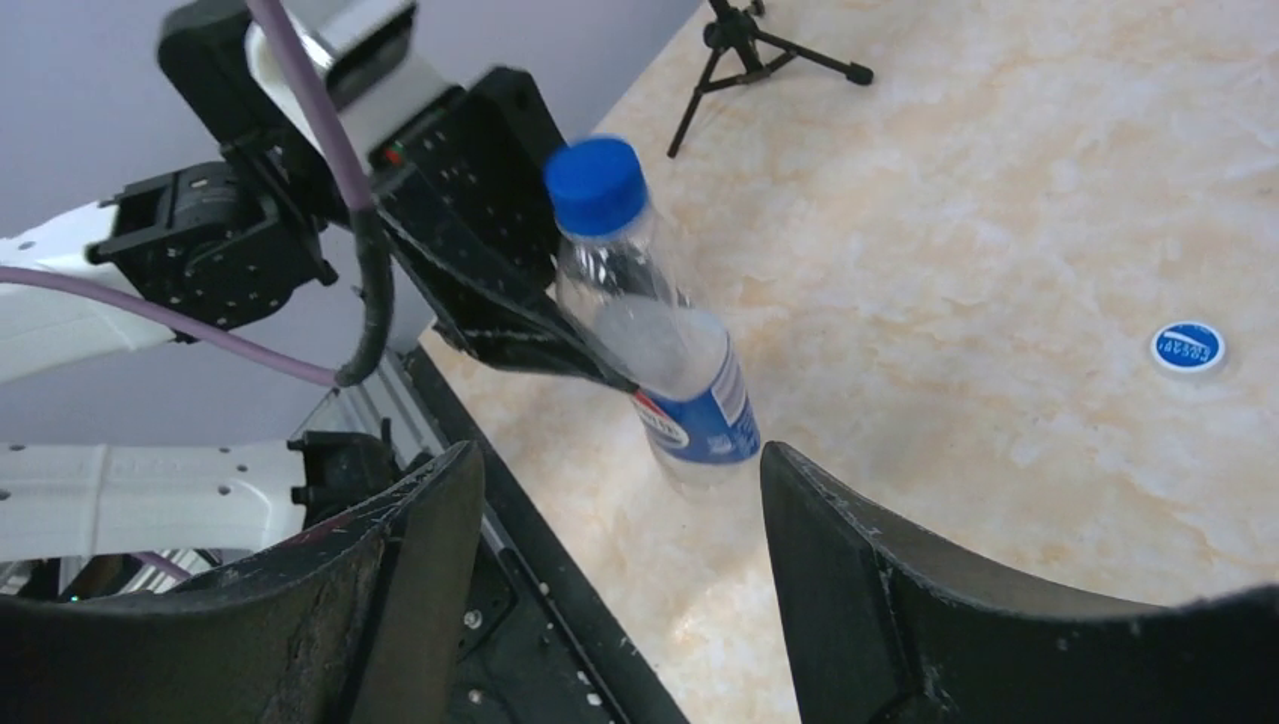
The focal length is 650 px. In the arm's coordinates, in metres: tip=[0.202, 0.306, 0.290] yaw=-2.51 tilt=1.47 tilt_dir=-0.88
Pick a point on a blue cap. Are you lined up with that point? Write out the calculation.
Blue cap: at (598, 187)
Going straight down, the gripper lands at: (890, 652)
Error right in the image: about -0.005 m
Error up in the image: about 0.086 m
Image right, in the arm's axes = (cos(yaw), sin(yaw)) = (cos(-2.51), sin(-2.51)) = (-0.807, -0.590)
Image up, in the arm's axes = (-sin(yaw), cos(yaw)) = (0.590, -0.807)
Move = error right * image right + error up * image up = -0.005 * (-0.807, -0.590) + 0.086 * (0.590, -0.807) = (0.055, -0.066) m
Target = tip + move = (0.202, 0.306) + (0.055, -0.066) = (0.257, 0.240) m
Distance to move = sqrt(0.055^2 + (-0.066)^2) = 0.086 m
Lined up (within 0.02 m)? 0.086 >= 0.02, so no
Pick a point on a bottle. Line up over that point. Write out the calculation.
Bottle: at (623, 293)
Going straight down, the gripper lands at: (890, 652)
Error right in the image: about -0.019 m
Error up in the image: about 0.079 m
Image right, in the arm's axes = (cos(yaw), sin(yaw)) = (cos(-2.51), sin(-2.51)) = (-0.807, -0.590)
Image up, in the arm's axes = (-sin(yaw), cos(yaw)) = (0.590, -0.807)
Move = error right * image right + error up * image up = -0.019 * (-0.807, -0.590) + 0.079 * (0.590, -0.807) = (0.062, -0.053) m
Target = tip + move = (0.202, 0.306) + (0.062, -0.053) = (0.264, 0.253) m
Distance to move = sqrt(0.062^2 + (-0.053)^2) = 0.082 m
Already lined up (within 0.02 m)? 0.082 >= 0.02, so no
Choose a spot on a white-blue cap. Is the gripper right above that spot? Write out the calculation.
White-blue cap: at (1187, 346)
Going straight down, the gripper lands at: (890, 652)
Error right in the image: about 0.178 m
Error up in the image: about 0.124 m
Image right, in the arm's axes = (cos(yaw), sin(yaw)) = (cos(-2.51), sin(-2.51)) = (-0.807, -0.590)
Image up, in the arm's axes = (-sin(yaw), cos(yaw)) = (0.590, -0.807)
Move = error right * image right + error up * image up = 0.178 * (-0.807, -0.590) + 0.124 * (0.590, -0.807) = (-0.070, -0.205) m
Target = tip + move = (0.202, 0.306) + (-0.070, -0.205) = (0.132, 0.101) m
Distance to move = sqrt((-0.070)^2 + (-0.205)^2) = 0.217 m
Lined up (within 0.02 m)? 0.217 >= 0.02, so no
